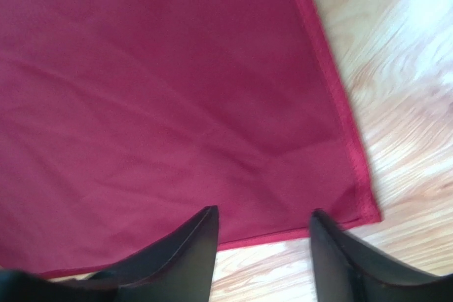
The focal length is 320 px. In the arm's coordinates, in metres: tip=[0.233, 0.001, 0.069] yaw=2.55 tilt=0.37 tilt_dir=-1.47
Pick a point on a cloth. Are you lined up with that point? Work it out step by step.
Cloth: at (147, 109)
Going straight down, the gripper lands at: (285, 151)
Error right in the picture ≈ -0.091 m
Error up in the picture ≈ 0.019 m
Picture right, in the arm's axes = (cos(yaw), sin(yaw)) = (cos(2.55), sin(2.55)) = (-0.830, 0.558)
Picture up, in the arm's axes = (-sin(yaw), cos(yaw)) = (-0.558, -0.830)
Move = error right * picture right + error up * picture up = -0.091 * (-0.830, 0.558) + 0.019 * (-0.558, -0.830) = (0.065, -0.067) m
New position = tip + move = (0.233, 0.001) + (0.065, -0.067) = (0.298, -0.066) m
Distance to move = sqrt(0.065^2 + (-0.067)^2) = 0.093 m
Lined up (within 0.02 m)? 0.093 >= 0.02, so no
